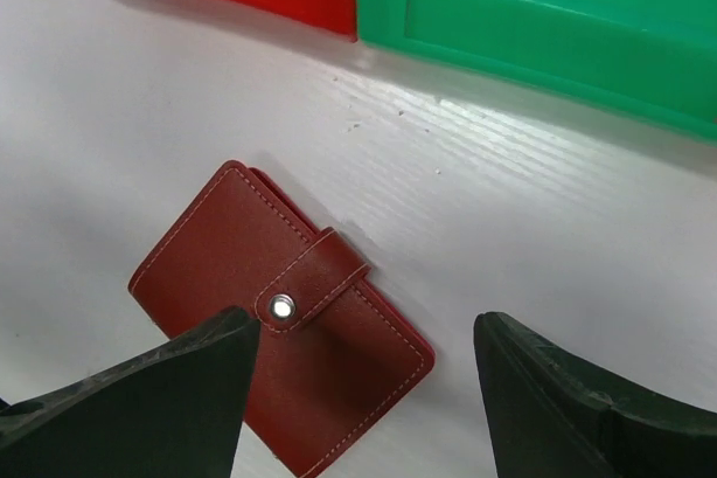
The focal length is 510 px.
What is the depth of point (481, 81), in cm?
17.5
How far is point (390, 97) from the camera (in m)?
0.18
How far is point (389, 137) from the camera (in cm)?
18.5
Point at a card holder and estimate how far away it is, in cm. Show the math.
Pixel: (243, 254)
Opposite edges: (186, 210), (377, 420)
Size in the image = √((377 - 186)² + (420 - 210)²) = 284 px
Physical size ≈ 10.4 cm
Depth = focal length × physical size / size in the image = 510 × 10.4 / 284 = 18.7 cm
